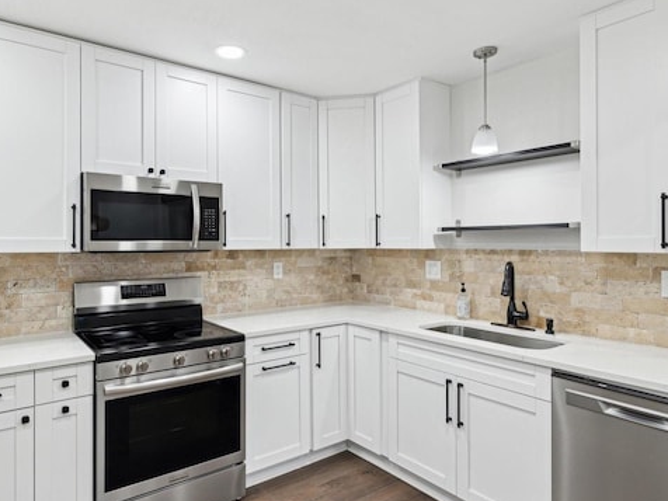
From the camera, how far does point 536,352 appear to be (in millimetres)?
2277

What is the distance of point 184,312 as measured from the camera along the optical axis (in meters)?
2.95

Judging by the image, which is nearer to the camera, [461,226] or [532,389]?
[532,389]

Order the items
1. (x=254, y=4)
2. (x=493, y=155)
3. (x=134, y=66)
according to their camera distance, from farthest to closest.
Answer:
(x=493, y=155)
(x=134, y=66)
(x=254, y=4)

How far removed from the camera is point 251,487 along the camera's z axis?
281 centimetres

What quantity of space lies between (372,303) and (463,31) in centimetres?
216

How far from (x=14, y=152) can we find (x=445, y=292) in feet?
8.86

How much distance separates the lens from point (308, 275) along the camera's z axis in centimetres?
379

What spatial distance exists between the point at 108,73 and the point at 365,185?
5.90 ft

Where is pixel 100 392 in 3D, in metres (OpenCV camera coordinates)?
(-1.07, 0.65, 2.15)

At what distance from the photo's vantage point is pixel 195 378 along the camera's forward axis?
2423 millimetres

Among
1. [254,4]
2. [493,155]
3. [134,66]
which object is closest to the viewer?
[254,4]

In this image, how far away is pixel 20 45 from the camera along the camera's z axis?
7.01 ft

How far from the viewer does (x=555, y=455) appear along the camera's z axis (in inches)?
85.9

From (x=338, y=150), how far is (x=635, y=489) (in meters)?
2.47

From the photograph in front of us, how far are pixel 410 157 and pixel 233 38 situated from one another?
1368 millimetres

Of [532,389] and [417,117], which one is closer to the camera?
[532,389]

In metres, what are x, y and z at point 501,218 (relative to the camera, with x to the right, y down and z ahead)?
(1.03, -0.21, 3.06)

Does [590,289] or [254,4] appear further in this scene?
[590,289]

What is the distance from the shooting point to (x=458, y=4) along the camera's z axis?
6.96 ft

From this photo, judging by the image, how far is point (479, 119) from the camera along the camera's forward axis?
3.14m

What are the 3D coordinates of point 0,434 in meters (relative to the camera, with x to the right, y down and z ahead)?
(-1.38, 0.76, 1.93)

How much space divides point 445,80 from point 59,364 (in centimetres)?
276
